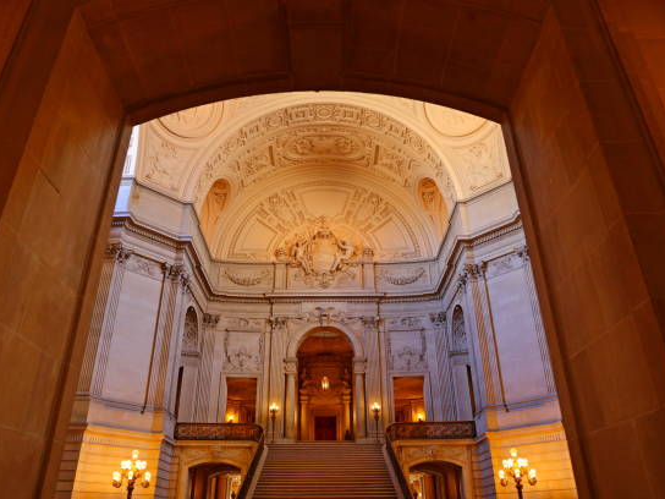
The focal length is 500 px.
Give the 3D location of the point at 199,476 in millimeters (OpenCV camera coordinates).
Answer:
(-5198, 8883, 19512)

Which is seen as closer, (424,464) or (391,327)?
(424,464)

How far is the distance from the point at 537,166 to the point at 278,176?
68.4 feet

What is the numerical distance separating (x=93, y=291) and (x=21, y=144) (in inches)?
55.6

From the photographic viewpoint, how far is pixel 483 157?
1936 centimetres

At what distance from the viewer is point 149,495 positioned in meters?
14.9

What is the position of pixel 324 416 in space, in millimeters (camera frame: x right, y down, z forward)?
(-448, 9339, 27951)

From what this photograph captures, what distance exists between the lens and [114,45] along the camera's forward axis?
14.4 ft

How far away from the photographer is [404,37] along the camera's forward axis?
4.78m

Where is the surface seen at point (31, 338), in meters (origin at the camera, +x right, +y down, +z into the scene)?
(-2.06, 0.60, 3.39)

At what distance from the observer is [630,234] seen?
9.88ft

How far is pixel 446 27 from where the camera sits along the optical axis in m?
4.61

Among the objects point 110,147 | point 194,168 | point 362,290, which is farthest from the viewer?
point 362,290

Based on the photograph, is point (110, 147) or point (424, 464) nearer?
point (110, 147)

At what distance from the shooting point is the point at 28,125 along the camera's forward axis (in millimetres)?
3368

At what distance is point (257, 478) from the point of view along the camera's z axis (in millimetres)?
15884

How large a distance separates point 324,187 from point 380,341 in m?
8.15

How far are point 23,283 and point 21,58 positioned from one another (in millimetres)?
1631

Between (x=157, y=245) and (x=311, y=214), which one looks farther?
(x=311, y=214)

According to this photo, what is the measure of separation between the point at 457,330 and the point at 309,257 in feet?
25.5

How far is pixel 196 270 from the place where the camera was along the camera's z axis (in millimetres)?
20695

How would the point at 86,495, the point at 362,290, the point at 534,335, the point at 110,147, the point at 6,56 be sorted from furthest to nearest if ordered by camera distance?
the point at 362,290
the point at 534,335
the point at 86,495
the point at 110,147
the point at 6,56

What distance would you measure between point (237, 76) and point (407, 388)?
23.7 m
